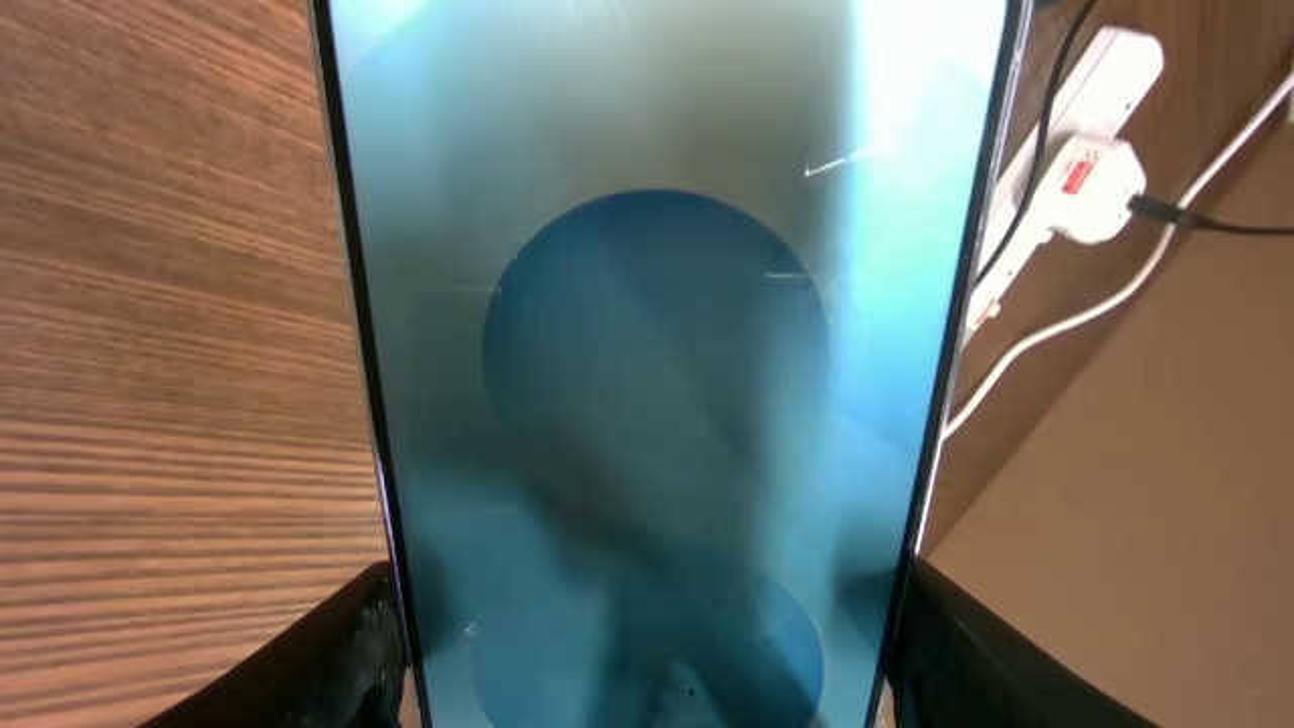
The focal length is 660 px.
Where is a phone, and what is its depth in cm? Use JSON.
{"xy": [662, 183], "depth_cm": 7.1}
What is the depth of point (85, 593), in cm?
19.9
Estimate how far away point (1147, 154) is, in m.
0.485
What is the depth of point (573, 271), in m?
0.075
